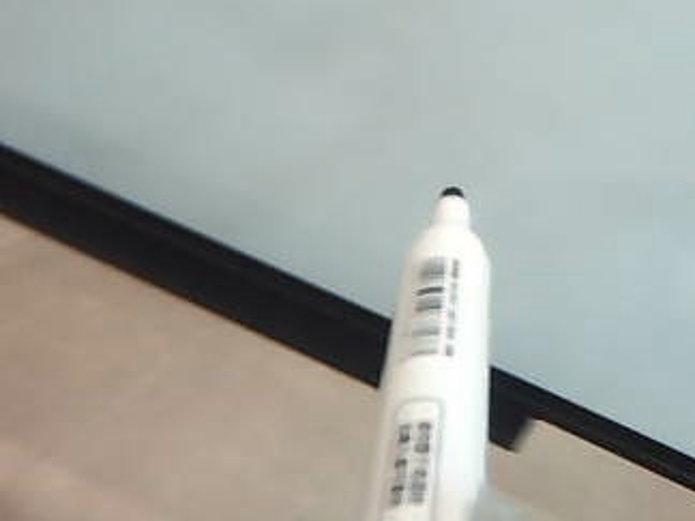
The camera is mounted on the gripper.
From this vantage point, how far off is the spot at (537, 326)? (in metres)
0.389
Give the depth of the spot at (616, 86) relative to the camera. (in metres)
0.320
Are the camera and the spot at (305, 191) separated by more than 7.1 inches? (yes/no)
yes
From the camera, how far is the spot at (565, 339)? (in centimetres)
38.5
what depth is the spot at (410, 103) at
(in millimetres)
366
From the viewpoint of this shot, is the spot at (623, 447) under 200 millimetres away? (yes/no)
no
